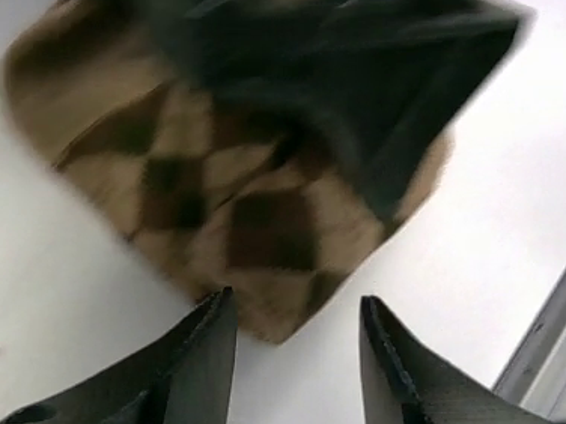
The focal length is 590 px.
- forward gripper travel left to the tan argyle sock: 0.052 m.
- lateral correction for the tan argyle sock: Left by 0.025 m.
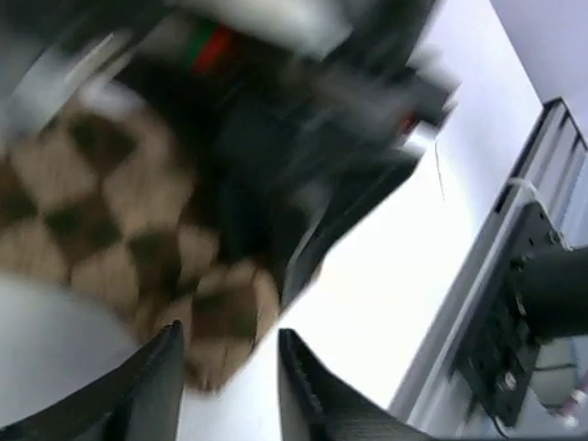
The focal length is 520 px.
- forward gripper travel left to the tan argyle sock: 0.059 m.
- lateral correction for the tan argyle sock: Left by 0.054 m.
